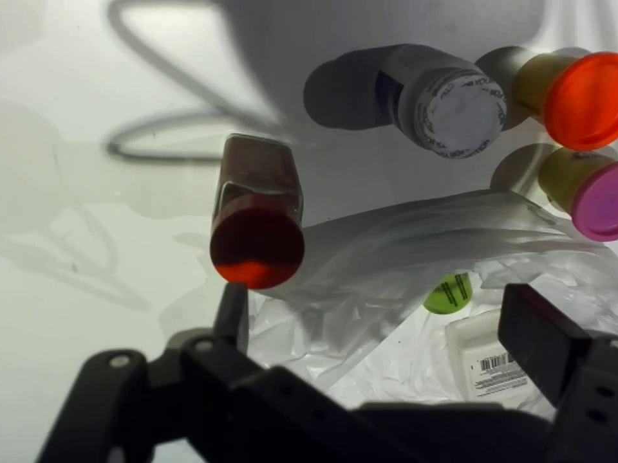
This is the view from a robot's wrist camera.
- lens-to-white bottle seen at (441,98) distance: 0.21 m
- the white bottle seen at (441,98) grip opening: 0.04 m
